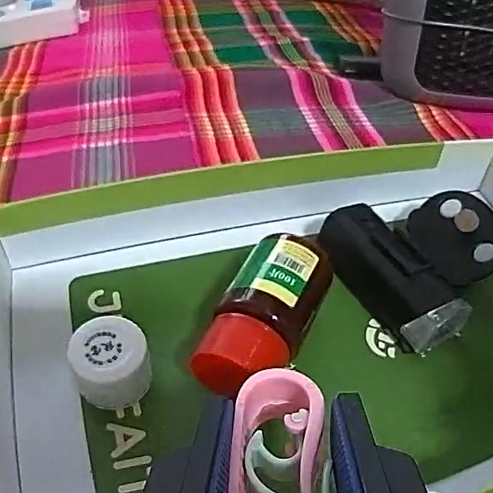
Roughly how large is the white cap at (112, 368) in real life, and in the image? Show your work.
True span ≈ 3.2 cm
Edge pixels: (97, 316), (124, 410)
Apparent span = √((124 − 97)² + (410 − 316)²) = 98 px
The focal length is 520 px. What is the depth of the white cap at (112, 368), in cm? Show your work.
Depth = focal length × true span / apparent span = 520 × 3.2 / 98 = 17.0 cm
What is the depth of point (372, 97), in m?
0.317
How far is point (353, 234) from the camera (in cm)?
20.1
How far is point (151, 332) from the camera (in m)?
0.186
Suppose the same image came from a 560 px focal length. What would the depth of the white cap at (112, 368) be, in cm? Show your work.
Depth = focal length × true span / apparent span = 560 × 3.2 / 98 = 18.3 cm
